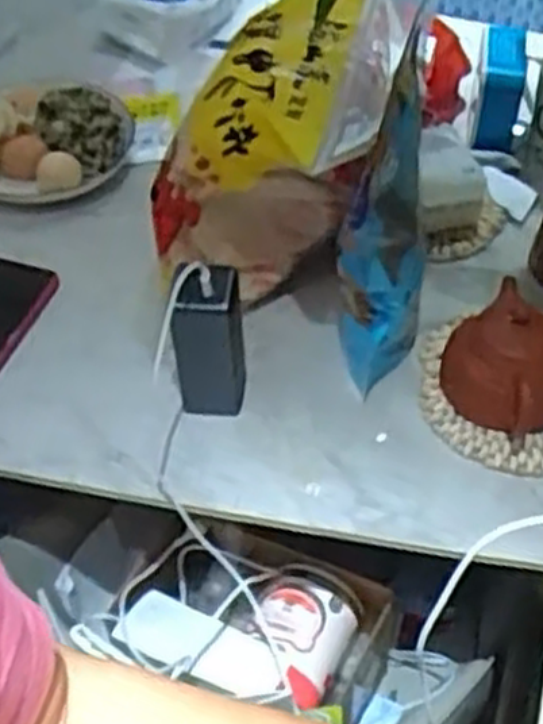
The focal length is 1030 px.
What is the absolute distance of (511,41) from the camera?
1050 millimetres

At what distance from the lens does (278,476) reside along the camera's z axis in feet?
2.772

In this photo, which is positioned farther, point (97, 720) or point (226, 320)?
point (226, 320)

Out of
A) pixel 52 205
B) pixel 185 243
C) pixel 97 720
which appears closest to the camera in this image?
pixel 97 720

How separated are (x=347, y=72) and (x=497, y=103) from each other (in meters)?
0.314

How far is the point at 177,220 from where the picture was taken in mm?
882

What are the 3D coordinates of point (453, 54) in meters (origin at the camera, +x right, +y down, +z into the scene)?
(0.203, -0.339, 1.168)

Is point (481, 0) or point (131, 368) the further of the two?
point (481, 0)

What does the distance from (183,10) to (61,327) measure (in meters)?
0.461

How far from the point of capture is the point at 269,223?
2.903 feet

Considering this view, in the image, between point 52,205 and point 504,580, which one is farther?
point 52,205

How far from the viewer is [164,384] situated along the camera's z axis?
0.914 metres

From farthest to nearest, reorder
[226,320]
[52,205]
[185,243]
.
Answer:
[52,205] → [185,243] → [226,320]

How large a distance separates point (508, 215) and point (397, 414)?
0.274 m

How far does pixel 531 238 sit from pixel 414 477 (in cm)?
32.6

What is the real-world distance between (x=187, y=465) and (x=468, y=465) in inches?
9.12

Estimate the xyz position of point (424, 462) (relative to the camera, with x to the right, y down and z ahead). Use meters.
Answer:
(0.127, 0.083, 0.845)

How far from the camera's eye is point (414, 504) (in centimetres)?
81.4

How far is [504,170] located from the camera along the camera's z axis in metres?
1.072

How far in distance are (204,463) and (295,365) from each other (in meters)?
0.146

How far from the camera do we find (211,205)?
0.860m

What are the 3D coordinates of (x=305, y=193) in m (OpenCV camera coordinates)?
(0.029, -0.136, 0.857)

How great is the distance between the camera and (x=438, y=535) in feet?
2.617
